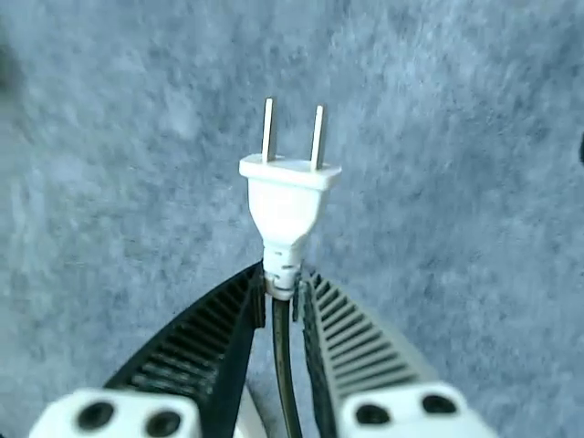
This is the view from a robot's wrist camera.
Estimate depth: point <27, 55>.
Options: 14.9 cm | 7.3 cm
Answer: 14.9 cm
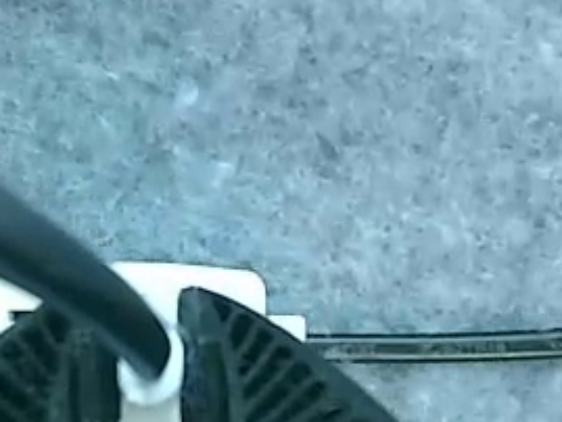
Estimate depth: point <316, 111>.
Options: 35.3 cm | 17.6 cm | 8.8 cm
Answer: 17.6 cm
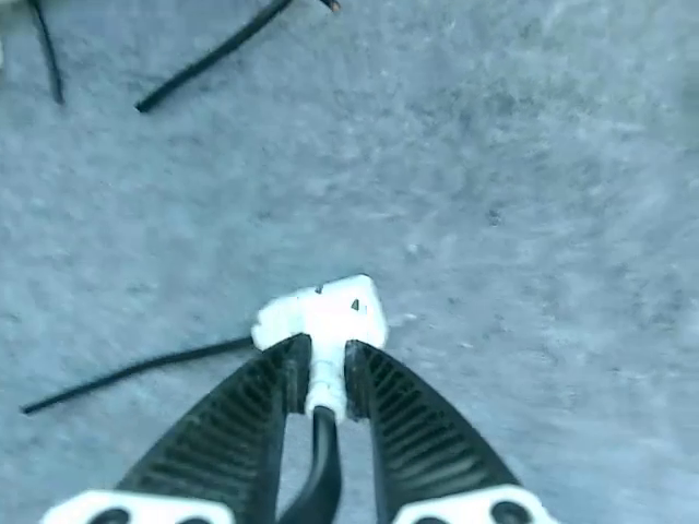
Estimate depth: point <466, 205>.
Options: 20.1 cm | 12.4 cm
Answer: 20.1 cm
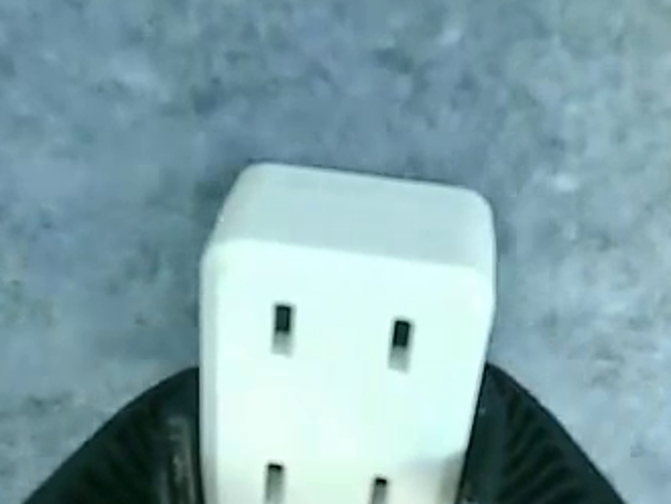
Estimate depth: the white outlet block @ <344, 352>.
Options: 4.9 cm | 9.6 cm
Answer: 9.6 cm
